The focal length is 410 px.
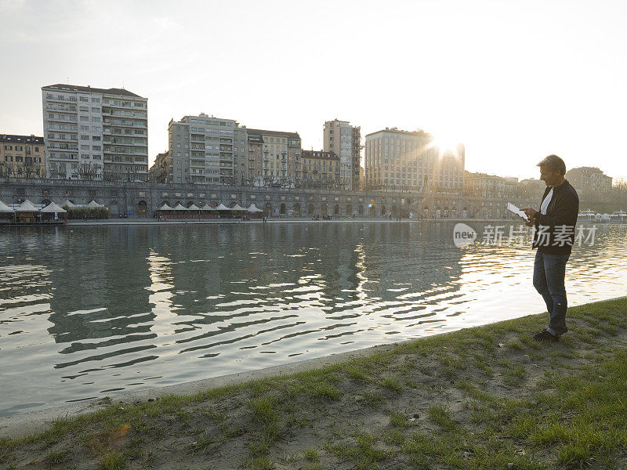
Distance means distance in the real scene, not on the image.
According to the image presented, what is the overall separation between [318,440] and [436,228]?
6509 cm

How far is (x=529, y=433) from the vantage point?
4.00m

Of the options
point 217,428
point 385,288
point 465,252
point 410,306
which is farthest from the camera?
point 465,252

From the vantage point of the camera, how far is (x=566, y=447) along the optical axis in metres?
3.61

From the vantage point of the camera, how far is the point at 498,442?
3.87 meters

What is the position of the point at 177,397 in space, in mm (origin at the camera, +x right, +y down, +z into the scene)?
(-1631, 1951, 4969)

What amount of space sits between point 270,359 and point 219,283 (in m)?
8.18

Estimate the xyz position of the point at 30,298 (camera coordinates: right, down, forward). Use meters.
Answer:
(-8.72, 1.95, 12.78)

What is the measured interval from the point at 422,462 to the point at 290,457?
117 cm

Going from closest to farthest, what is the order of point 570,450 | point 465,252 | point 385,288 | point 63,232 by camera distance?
1. point 570,450
2. point 385,288
3. point 465,252
4. point 63,232

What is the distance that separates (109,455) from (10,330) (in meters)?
7.81

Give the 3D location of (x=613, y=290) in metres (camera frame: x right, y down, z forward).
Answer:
(10.44, 1.92, 14.42)

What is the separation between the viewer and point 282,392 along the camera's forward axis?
16.4 ft

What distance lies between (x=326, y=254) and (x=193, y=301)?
45.0ft

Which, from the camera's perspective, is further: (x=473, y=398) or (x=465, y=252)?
(x=465, y=252)

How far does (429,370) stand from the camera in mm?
5703

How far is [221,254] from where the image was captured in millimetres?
24375

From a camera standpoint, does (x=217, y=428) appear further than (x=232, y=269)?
No

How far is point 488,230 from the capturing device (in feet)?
206

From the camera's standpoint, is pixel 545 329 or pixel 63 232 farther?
pixel 63 232

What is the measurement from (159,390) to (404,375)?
3.26 meters

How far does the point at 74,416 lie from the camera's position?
4.67 metres

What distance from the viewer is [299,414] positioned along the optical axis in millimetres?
4504
